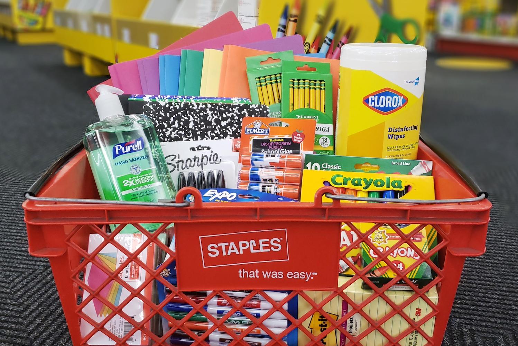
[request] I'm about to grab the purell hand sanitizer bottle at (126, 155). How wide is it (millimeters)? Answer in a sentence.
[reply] Side to side, the width of the purell hand sanitizer bottle at (126, 155) is about 99 millimeters.
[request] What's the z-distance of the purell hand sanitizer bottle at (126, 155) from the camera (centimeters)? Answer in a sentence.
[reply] From the lens, the purell hand sanitizer bottle at (126, 155) is about 95.7 centimeters away.
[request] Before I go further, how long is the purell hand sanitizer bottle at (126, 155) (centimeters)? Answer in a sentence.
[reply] The longest measurement of the purell hand sanitizer bottle at (126, 155) is around 21.0 centimeters.
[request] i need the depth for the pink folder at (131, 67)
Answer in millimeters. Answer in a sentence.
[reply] Along the camera's viewing axis, the pink folder at (131, 67) is 1078 millimeters out.
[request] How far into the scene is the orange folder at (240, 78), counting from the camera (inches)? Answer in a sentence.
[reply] The estimated depth of the orange folder at (240, 78) from the camera is 43.1 inches.
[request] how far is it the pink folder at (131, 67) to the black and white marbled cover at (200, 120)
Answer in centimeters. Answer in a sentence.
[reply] Measured point to point, the pink folder at (131, 67) and the black and white marbled cover at (200, 120) are 14.0 centimeters apart.
